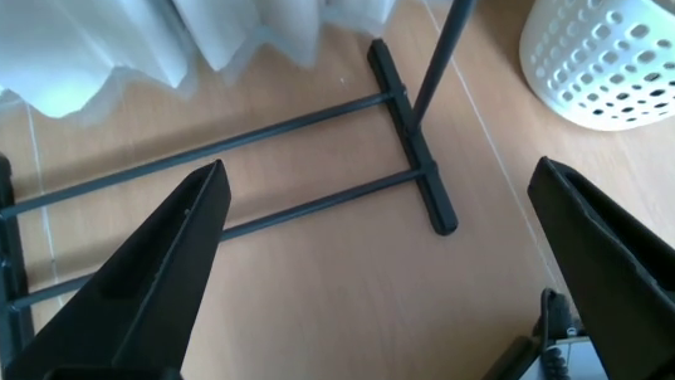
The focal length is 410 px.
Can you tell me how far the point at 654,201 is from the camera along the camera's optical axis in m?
0.78

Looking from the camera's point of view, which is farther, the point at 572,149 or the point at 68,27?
the point at 572,149

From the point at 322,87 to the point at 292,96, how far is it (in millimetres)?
64

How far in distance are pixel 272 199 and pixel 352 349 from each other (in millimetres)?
309

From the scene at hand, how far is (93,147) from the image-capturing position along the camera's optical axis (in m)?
0.81

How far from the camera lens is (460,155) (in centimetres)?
80.8

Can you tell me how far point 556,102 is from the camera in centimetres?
79.1

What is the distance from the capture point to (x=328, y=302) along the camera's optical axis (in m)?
0.74

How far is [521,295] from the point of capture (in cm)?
74.0

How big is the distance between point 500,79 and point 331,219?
463 millimetres

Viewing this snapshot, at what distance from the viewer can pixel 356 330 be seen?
726 mm

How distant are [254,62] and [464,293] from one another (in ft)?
2.03

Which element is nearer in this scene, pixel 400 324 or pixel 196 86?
pixel 400 324

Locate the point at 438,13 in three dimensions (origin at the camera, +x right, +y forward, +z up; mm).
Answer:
(221, 892, 388)

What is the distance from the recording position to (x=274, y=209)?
78.2cm

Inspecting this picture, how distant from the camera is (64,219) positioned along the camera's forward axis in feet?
2.55

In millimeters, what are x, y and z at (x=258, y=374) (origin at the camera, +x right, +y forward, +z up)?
(-136, 708, -317)

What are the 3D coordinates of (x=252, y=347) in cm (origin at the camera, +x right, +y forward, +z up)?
(-14.9, 71.9, -27.5)

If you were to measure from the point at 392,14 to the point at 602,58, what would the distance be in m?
0.43

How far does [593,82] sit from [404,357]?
577 mm
